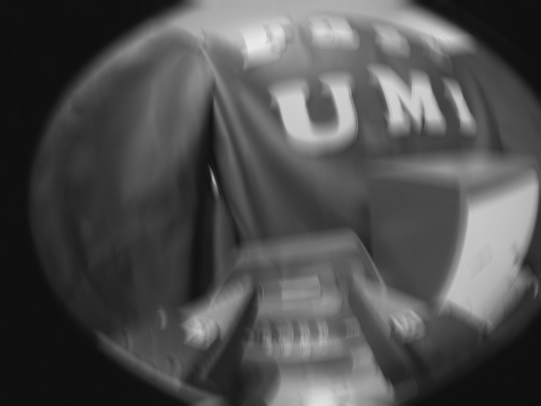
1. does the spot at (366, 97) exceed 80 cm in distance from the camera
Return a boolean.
false
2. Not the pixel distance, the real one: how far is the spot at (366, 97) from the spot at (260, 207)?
52.5 cm
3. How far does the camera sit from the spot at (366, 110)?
43.3 cm
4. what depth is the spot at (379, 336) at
5.6 cm
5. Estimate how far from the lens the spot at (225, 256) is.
57.4 cm
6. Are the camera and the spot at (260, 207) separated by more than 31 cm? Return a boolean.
true
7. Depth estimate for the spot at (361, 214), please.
50.8 cm
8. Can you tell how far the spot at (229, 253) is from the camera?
59.0 cm
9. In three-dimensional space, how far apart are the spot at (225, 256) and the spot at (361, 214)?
46.1 cm
